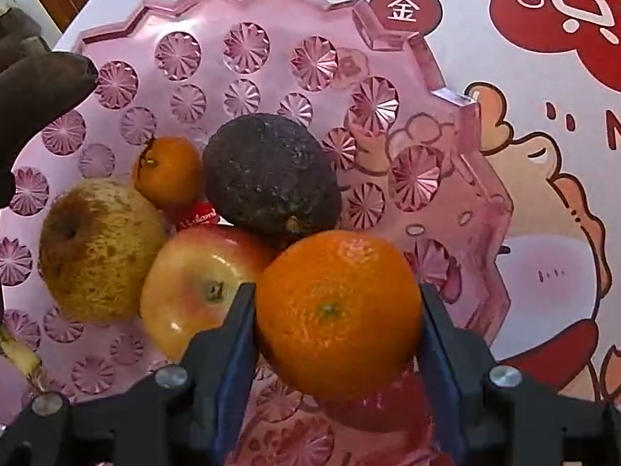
> Would it be wrong to deny that the orange at pixel (339,318) is to the left of the apple, from the camera's perspective?
no
> If you set aside whichever of the apple and the orange at pixel (339,318) is farther from the camera, is the orange at pixel (339,318) what remains?
yes
> If the camera photo were rotated 360 degrees, which side of the orange at pixel (339,318) would the apple appear on: left or right?
left
> If a lamp at the camera lit two equally pale objects, which would get less light, the apple or the orange at pixel (339,318)?
the apple
